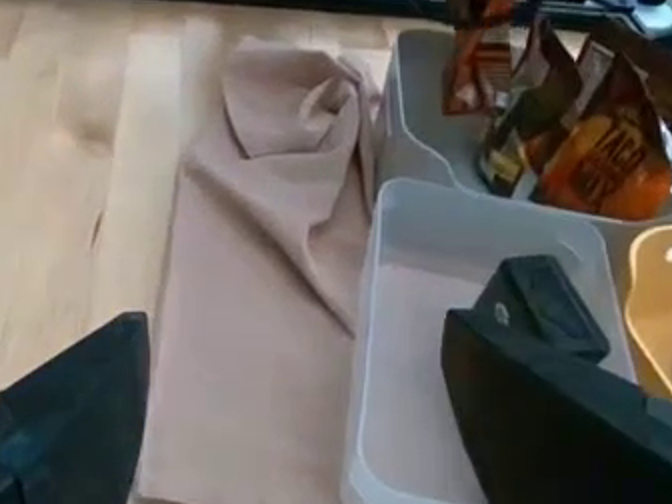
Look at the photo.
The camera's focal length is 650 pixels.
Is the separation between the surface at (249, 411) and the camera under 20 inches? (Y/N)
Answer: Y
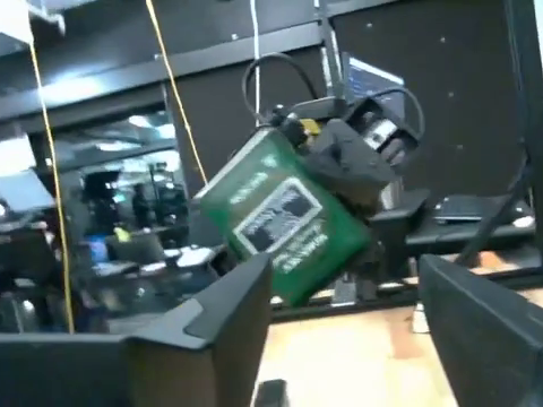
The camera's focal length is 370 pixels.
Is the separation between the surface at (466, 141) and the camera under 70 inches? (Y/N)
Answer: N
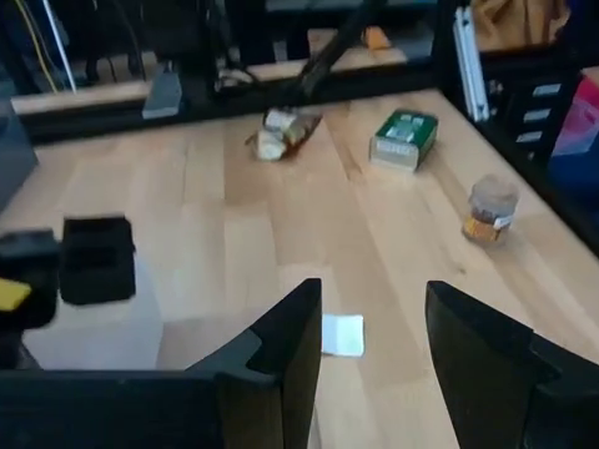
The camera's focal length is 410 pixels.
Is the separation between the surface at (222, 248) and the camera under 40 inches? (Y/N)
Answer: Y
